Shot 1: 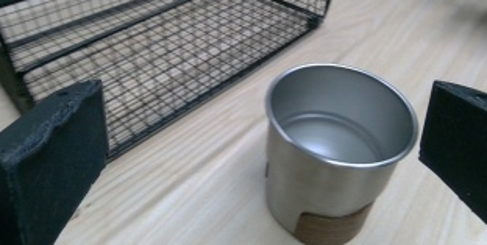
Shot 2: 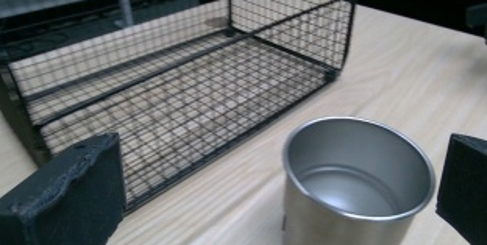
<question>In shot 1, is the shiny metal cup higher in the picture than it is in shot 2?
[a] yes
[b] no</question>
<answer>a</answer>
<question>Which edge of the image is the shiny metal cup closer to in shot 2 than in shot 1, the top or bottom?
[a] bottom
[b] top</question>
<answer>a</answer>
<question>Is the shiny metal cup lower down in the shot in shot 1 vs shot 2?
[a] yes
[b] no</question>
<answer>b</answer>
